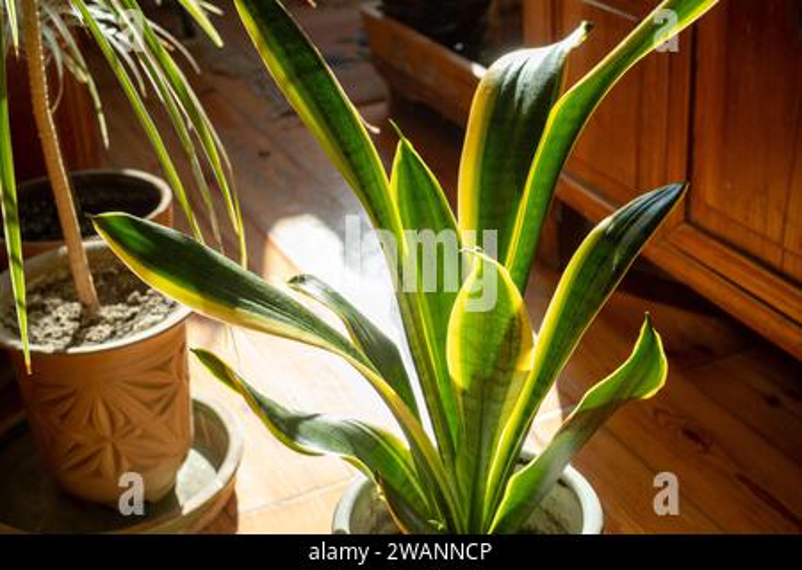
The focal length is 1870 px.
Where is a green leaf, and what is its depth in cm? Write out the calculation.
Position in the image: (253, 310)
Edge pixels: (104, 214), (460, 506)
Apparent span = √((460 − 104)² + (506 − 214)²) = 460 px
Actual span ≈ 28.9 cm
Depth = focal length × actual span / apparent span = 1870 × 28.9 / 460 = 117.5 cm
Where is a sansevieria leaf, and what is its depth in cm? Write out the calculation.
Position in the image: (583, 305)
Edge pixels: (494, 501), (676, 184)
Apparent span = √((676 − 494)² + (501 − 184)²) = 366 px
Actual span ≈ 23.1 cm
Depth = focal length × actual span / apparent span = 1870 × 23.1 / 366 = 118.0 cm
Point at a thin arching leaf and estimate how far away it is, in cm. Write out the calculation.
Position in the image: (583, 428)
Edge pixels: (491, 529), (660, 341)
Apparent span = √((660 − 491)² + (529 − 341)²) = 253 px
Actual span ≈ 16.0 cm
Depth = focal length × actual span / apparent span = 1870 × 16.0 / 253 = 118.3 cm
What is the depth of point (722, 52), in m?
1.61
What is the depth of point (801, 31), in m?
1.50
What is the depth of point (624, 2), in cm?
172.0
